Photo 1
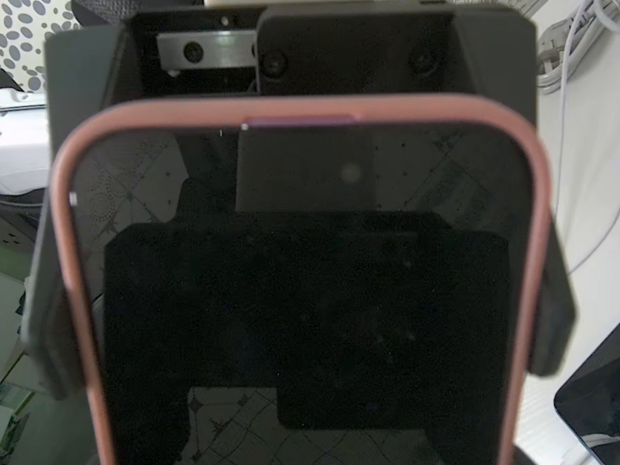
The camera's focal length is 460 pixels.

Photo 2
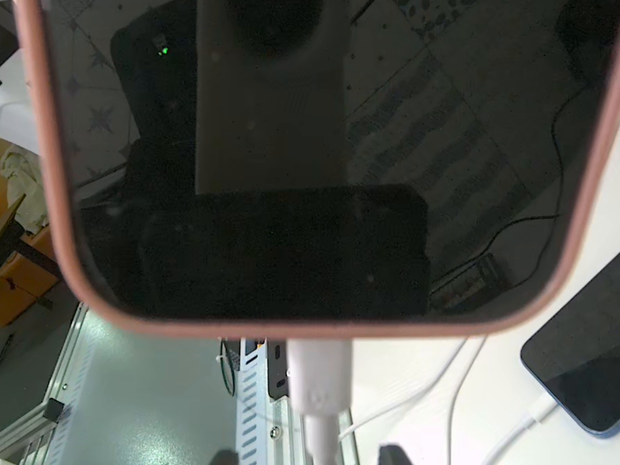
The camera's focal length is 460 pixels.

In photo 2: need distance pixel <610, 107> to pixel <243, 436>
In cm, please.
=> 46.0
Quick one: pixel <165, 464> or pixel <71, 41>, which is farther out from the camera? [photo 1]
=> pixel <71, 41>
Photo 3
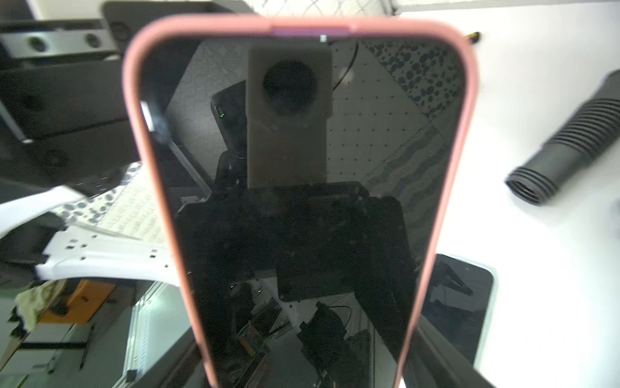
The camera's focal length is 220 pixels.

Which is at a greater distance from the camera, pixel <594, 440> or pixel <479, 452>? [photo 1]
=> pixel <594, 440>
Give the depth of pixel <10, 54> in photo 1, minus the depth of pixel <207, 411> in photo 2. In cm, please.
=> 11.1
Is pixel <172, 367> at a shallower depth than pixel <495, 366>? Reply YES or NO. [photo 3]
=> YES.
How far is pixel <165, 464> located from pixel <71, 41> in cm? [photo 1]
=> 8.7
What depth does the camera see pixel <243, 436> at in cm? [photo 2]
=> 46.0
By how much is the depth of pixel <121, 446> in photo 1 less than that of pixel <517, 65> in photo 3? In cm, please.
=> 27.6
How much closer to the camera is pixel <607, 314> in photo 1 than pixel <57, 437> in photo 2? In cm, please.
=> 35.2
